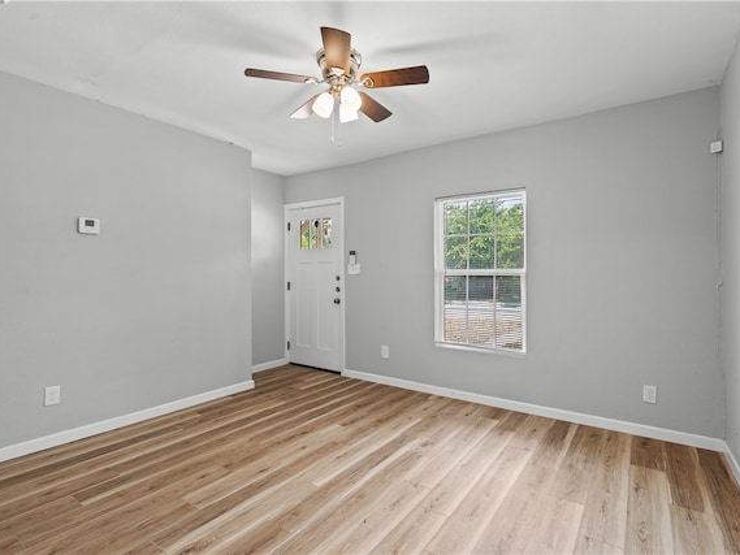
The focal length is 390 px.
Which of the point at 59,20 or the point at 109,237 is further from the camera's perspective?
the point at 109,237

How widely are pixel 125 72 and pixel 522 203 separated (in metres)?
3.27

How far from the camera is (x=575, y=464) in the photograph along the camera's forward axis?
2.53 m

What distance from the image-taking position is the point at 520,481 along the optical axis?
234cm

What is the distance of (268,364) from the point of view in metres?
5.20

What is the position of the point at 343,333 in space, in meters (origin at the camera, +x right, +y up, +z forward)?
(-0.31, -0.69, 4.84)

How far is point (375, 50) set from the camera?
2.36 metres

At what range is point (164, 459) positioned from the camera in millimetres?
2698

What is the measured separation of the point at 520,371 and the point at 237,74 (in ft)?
10.9

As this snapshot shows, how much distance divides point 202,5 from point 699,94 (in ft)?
10.9

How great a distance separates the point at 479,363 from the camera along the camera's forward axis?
149 inches

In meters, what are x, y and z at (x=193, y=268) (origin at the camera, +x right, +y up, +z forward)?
(-1.69, 0.09, 3.81)

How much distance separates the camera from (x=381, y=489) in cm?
228

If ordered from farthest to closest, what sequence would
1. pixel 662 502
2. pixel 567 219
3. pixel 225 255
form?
pixel 225 255 → pixel 567 219 → pixel 662 502

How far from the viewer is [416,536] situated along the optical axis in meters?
1.86

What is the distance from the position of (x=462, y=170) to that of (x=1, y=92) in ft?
11.8

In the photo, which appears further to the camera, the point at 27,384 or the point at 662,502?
the point at 27,384

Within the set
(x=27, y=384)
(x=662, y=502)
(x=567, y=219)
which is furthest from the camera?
(x=567, y=219)

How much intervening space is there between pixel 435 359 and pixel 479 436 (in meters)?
1.15

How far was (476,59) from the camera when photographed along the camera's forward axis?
2452 mm

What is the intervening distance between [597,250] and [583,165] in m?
0.72

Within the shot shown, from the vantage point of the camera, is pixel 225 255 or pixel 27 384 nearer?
pixel 27 384

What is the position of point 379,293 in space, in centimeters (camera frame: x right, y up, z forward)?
(11, -18, 453)
